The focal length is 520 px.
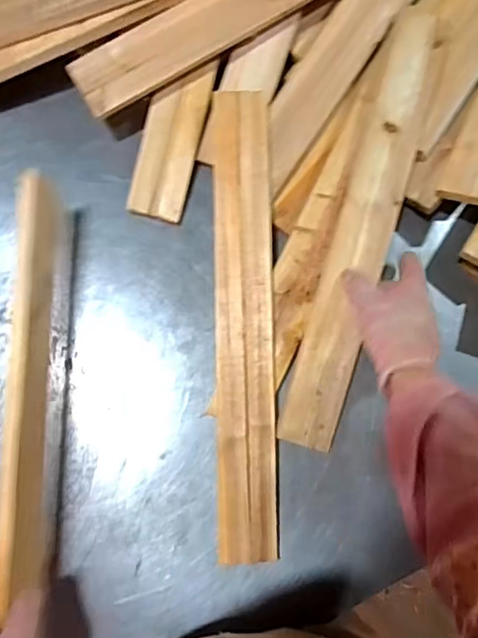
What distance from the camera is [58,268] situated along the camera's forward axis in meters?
0.57

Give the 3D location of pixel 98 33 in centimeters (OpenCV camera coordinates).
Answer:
(-14.4, -29.2, 53.6)

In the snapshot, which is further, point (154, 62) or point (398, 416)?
point (154, 62)

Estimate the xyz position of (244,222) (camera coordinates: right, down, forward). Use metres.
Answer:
(0.005, -0.102, 0.552)

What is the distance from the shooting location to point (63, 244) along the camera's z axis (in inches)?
22.37

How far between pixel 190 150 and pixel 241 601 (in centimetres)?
48.5

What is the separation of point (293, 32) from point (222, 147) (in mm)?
165

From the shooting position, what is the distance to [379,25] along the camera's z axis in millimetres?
576

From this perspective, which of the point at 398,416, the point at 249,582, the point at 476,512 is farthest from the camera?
the point at 249,582

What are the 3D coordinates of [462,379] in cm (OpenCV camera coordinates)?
(25.0, 6.7, 57.6)

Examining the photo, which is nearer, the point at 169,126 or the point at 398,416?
the point at 398,416

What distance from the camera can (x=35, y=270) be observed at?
478 millimetres

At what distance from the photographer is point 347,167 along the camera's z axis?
57.4 cm

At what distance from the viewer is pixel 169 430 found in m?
0.56

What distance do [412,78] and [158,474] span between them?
507 millimetres

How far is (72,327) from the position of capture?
567 mm

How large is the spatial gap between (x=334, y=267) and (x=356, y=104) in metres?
0.19

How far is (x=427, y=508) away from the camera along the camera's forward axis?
0.40 metres

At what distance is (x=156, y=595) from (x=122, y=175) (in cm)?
45.4

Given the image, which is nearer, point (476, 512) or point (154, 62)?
point (476, 512)

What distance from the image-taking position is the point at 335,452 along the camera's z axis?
1.848 ft

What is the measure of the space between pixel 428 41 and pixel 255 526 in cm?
54.5

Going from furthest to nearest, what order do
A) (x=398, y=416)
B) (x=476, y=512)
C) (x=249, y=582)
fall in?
(x=249, y=582) > (x=398, y=416) > (x=476, y=512)
